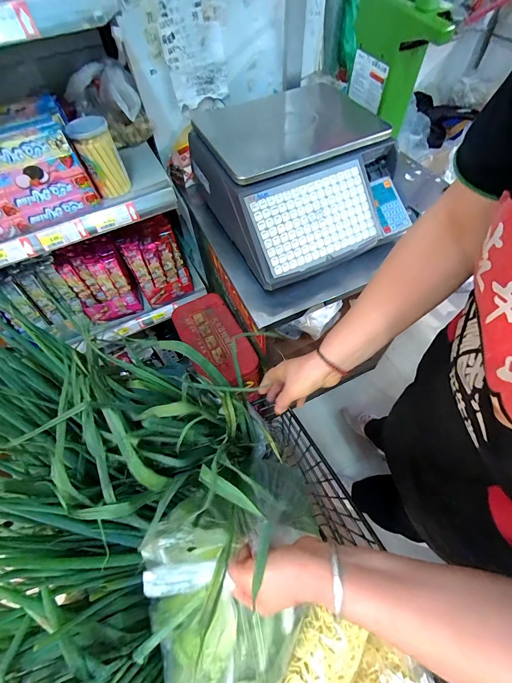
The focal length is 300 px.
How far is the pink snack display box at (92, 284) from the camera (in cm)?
85.8
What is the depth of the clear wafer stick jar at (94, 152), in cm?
60.9
